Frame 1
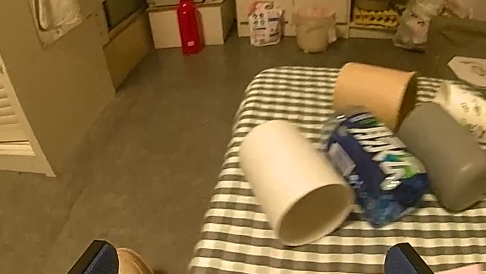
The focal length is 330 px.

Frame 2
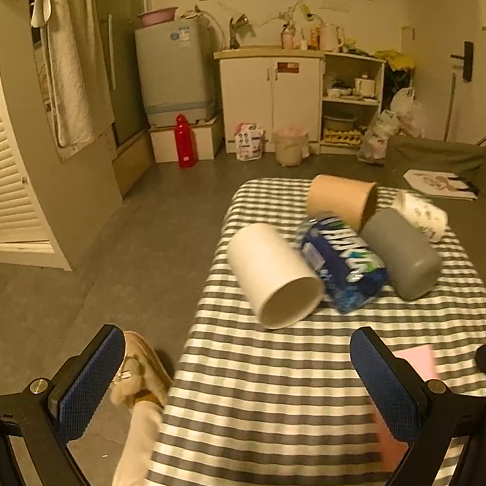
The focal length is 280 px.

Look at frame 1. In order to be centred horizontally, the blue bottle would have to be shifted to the left.
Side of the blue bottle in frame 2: right.
